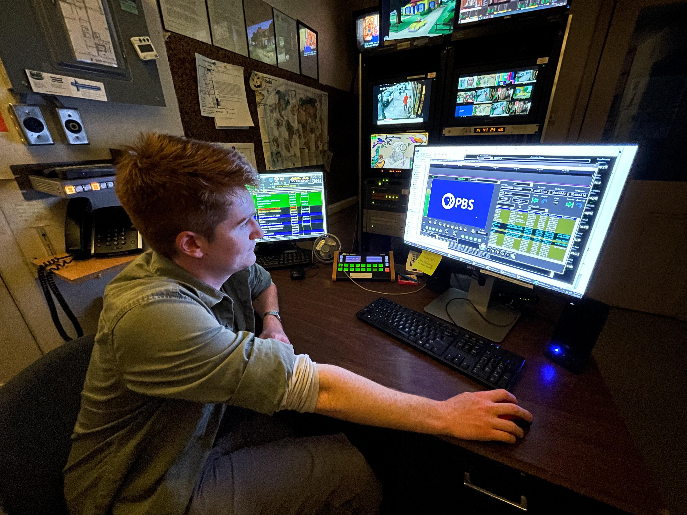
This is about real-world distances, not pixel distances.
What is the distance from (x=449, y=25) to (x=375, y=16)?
0.86m

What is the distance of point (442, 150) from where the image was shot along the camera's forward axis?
919 mm

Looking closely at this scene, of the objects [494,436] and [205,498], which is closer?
[494,436]

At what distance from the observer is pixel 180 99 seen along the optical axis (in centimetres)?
121

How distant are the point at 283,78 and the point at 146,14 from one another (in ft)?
2.61

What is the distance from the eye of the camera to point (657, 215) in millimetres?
2064

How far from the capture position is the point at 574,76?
208 cm

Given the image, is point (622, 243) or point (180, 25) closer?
point (180, 25)

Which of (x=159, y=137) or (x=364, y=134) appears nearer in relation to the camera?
(x=159, y=137)

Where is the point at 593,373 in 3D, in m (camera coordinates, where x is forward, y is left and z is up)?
(0.70, -0.63, -0.29)

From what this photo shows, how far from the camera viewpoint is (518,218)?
2.57 feet

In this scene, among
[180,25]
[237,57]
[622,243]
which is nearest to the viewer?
[180,25]

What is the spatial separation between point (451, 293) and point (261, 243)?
3.00ft

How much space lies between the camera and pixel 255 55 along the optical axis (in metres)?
1.51

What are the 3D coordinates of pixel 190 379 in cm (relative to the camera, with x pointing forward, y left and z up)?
(53, 29, -23)

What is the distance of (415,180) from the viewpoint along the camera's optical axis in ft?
3.33

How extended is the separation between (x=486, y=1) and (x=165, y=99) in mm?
1637

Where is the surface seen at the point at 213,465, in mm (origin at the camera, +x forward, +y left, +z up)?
(708, 331, -530)

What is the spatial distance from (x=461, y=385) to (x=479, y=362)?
81 mm

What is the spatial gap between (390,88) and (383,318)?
5.18 feet

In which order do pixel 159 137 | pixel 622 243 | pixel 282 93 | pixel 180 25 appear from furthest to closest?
1. pixel 622 243
2. pixel 282 93
3. pixel 180 25
4. pixel 159 137

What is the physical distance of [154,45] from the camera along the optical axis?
109cm

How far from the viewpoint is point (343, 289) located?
1.12m
